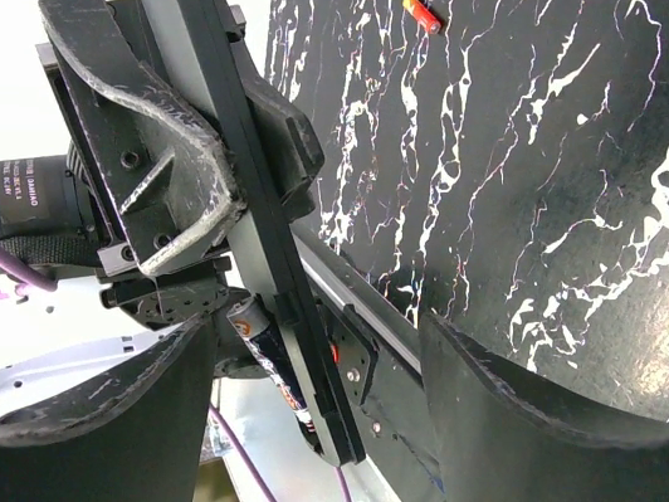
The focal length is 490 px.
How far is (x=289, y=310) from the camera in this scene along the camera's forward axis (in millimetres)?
127

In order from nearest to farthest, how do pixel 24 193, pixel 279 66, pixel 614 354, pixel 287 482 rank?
pixel 24 193
pixel 614 354
pixel 279 66
pixel 287 482

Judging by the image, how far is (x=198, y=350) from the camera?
12.1 cm

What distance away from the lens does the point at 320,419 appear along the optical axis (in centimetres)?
13.5

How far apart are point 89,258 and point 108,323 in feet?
0.27

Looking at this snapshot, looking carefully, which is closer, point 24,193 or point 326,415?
point 326,415

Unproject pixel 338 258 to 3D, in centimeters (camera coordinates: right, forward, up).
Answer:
(0.4, 52.6, -0.8)

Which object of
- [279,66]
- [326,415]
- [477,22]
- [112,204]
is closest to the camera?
[326,415]

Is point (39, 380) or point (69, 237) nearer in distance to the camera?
point (69, 237)

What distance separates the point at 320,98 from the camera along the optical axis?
1.754ft

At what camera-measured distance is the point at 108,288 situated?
0.970 feet

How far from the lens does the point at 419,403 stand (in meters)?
0.42

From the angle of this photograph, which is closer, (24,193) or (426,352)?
(426,352)

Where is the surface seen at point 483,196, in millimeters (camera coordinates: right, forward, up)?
(103, 344, 37)

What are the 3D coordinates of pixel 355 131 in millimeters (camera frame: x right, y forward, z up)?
(20, 479, 115)

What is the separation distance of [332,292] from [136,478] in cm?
46.8

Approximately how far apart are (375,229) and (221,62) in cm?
35.5

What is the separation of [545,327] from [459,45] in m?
0.20

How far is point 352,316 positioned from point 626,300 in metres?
0.28

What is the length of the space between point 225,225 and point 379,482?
17.15 inches

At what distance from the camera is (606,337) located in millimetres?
274

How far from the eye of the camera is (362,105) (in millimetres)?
465

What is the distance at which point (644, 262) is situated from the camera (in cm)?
25.3
